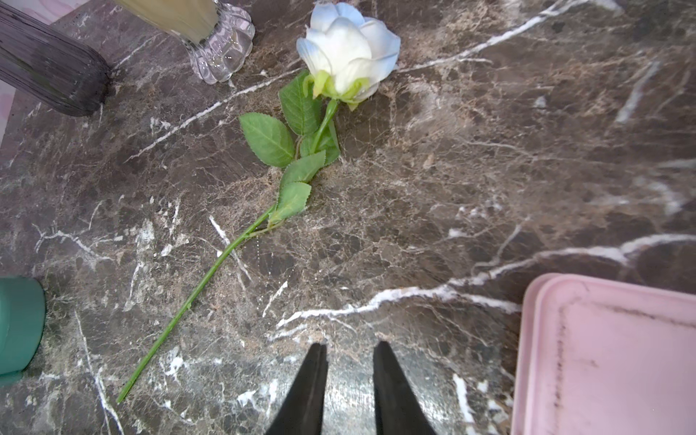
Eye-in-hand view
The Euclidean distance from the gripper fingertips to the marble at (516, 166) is 16.7 centimeters.
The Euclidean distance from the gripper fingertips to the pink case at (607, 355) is 13.1 centimeters.
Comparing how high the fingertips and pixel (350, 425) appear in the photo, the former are higher.
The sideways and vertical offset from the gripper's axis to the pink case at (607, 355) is 12.8 centimeters right and 2.2 centimeters down.
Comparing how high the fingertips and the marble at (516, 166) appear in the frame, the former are lower.
